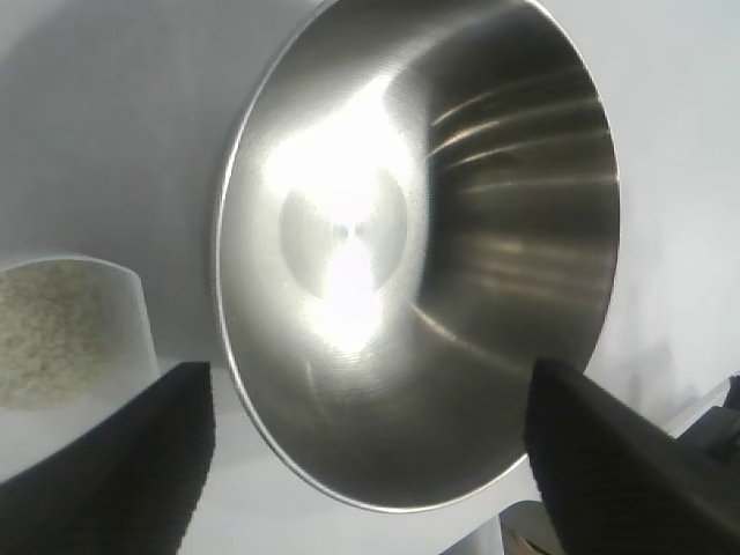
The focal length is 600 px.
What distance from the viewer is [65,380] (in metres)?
0.25

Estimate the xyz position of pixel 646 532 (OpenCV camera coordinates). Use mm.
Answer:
(34, 34, 77)

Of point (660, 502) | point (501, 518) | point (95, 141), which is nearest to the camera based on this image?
point (660, 502)

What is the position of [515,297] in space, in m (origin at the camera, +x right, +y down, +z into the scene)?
(0.076, 0.019, 0.330)

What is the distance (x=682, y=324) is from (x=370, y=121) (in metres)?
0.39

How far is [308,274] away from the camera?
0.31 metres

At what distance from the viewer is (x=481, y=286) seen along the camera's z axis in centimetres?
33.8

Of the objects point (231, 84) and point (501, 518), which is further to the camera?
point (501, 518)

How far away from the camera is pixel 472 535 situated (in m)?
0.42

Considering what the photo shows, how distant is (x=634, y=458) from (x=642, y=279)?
17.84 inches

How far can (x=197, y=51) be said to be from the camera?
0.27 metres

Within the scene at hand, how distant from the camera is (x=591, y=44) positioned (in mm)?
419

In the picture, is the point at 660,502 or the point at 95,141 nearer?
the point at 660,502

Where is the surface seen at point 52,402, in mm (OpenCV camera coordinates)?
(-135, 58, 249)

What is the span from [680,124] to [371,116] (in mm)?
326

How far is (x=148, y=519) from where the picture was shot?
9.1cm

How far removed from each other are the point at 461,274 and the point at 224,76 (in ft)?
0.54

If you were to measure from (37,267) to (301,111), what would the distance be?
131mm

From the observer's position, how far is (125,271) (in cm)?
26.2

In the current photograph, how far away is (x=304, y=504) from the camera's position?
33.3 centimetres

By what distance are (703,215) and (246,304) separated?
444 millimetres

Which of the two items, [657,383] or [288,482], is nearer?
[288,482]

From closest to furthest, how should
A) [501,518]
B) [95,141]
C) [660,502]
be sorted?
[660,502] < [95,141] < [501,518]
